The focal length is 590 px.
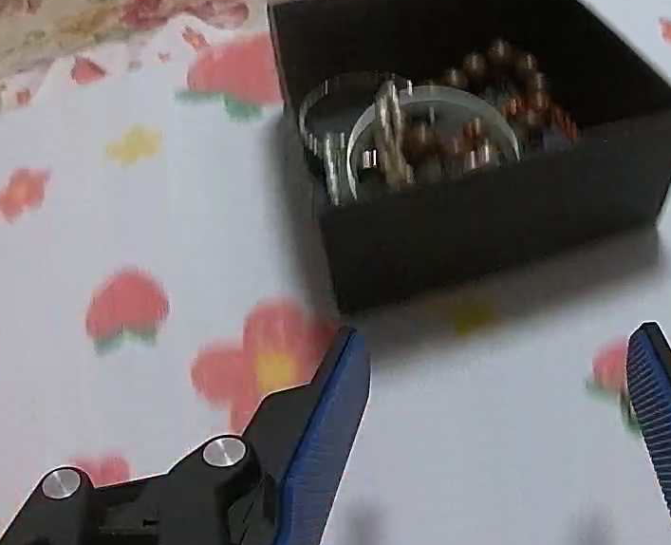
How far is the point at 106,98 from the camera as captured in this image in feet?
1.000

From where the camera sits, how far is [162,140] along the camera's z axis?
0.272 m

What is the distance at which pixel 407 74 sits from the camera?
264mm

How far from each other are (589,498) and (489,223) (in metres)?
0.089

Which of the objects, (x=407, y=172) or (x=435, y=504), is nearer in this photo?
(x=435, y=504)

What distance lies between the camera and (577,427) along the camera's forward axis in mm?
162

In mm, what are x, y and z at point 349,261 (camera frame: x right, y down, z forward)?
(4, -3, 174)

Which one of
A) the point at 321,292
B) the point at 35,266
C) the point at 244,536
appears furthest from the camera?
the point at 35,266

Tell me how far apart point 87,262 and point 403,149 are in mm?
139

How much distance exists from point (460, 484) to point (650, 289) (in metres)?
0.099

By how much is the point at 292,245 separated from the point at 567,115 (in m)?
0.136

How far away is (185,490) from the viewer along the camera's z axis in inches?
3.09

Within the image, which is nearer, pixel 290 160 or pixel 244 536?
pixel 244 536

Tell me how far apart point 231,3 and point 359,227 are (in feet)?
3.179

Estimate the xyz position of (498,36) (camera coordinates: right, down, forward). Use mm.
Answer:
(75, -113, 255)

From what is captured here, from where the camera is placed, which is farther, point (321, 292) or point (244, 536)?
point (321, 292)

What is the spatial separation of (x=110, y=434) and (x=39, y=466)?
0.032m

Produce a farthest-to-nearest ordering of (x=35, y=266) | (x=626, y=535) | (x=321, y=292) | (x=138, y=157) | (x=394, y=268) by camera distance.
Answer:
(x=138, y=157), (x=35, y=266), (x=321, y=292), (x=394, y=268), (x=626, y=535)

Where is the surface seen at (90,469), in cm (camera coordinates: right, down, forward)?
(-8.5, 6.6, 17.6)

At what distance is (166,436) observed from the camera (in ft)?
0.593

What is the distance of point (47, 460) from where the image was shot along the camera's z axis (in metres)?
0.179

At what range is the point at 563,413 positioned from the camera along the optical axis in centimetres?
16.6

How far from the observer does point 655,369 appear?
94 mm
